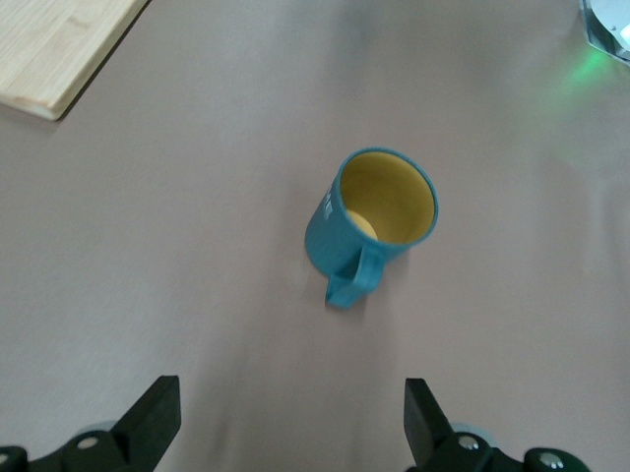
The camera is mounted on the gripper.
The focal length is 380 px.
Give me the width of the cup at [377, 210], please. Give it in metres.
0.065 m
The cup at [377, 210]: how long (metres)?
0.115 m
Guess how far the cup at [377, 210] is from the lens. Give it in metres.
0.328 m
